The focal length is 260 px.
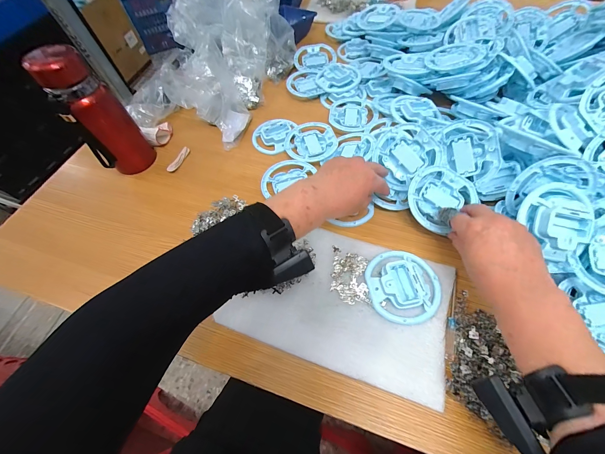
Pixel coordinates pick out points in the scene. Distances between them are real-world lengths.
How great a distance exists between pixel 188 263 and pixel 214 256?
1.05 inches

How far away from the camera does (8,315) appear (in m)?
1.40

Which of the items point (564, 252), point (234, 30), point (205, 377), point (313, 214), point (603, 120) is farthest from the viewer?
point (205, 377)

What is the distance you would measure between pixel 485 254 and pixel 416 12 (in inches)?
29.04

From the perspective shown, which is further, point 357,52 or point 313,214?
point 357,52

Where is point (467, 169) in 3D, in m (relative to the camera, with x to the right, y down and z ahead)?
(0.266, -0.092, 0.417)

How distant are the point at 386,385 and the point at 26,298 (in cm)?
193.0

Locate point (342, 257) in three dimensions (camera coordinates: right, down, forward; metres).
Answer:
(0.062, 0.047, 0.402)

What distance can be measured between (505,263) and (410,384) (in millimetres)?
179

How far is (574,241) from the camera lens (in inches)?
13.26

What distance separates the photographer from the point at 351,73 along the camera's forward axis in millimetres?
601

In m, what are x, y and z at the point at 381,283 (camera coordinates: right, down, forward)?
(0.110, 0.078, 0.360)

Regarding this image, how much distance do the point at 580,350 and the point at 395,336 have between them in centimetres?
17.1

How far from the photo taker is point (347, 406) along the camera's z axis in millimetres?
313

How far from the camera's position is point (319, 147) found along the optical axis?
0.52 metres

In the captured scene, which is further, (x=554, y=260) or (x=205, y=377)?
(x=205, y=377)

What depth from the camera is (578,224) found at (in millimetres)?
332

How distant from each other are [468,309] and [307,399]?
24.8 cm

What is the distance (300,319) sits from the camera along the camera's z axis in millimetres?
365

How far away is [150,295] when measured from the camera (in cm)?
25.9

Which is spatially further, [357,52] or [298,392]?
[357,52]

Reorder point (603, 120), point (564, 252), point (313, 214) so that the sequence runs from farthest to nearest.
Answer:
point (603, 120)
point (564, 252)
point (313, 214)

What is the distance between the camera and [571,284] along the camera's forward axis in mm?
343
